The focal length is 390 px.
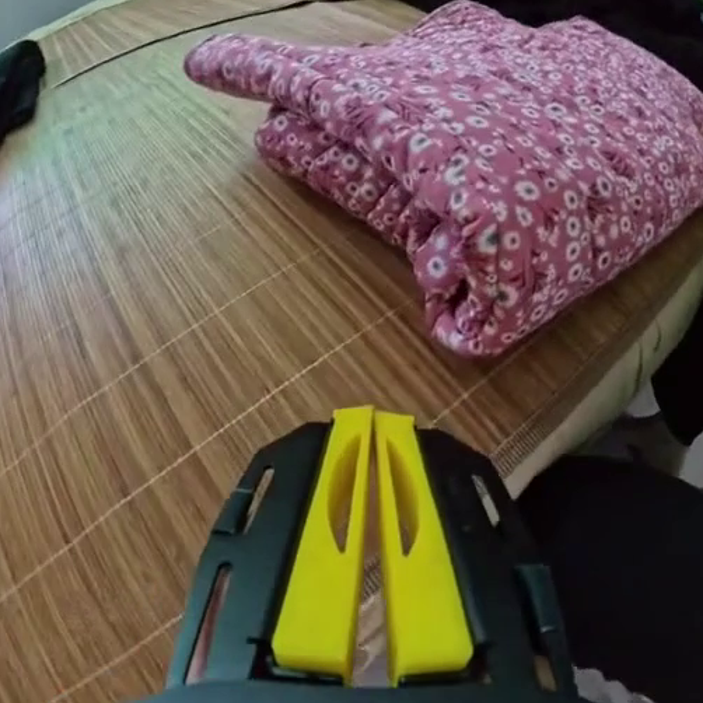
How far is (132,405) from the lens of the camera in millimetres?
223

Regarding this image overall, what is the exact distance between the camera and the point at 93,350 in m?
0.241

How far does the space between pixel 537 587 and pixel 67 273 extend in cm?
36.2

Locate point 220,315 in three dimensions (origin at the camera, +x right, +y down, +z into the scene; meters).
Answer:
(-0.086, -0.025, 0.256)

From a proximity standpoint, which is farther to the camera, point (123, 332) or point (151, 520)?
point (123, 332)

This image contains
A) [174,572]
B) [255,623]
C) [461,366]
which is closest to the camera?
[255,623]

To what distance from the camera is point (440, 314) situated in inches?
8.94

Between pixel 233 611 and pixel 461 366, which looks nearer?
pixel 233 611

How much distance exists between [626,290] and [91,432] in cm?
41.2

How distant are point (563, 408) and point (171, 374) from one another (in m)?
0.252

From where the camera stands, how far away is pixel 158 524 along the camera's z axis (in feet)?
0.615

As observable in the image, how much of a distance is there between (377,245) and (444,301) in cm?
8.9

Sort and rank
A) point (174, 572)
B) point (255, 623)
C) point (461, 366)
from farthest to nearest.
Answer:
point (461, 366)
point (174, 572)
point (255, 623)

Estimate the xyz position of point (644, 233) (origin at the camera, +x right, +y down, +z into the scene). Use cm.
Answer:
(20.2, -9.2, 22.8)

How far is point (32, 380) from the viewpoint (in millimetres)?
230

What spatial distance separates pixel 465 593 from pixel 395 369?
17.9cm

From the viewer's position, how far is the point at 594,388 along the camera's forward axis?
0.803ft

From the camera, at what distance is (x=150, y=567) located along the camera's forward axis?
175mm

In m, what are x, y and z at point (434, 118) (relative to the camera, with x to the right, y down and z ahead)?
(0.046, -0.135, 0.206)

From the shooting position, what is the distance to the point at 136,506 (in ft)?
0.629

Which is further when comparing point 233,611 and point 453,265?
point 453,265

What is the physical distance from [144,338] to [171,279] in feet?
0.164

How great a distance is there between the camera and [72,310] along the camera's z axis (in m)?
0.259
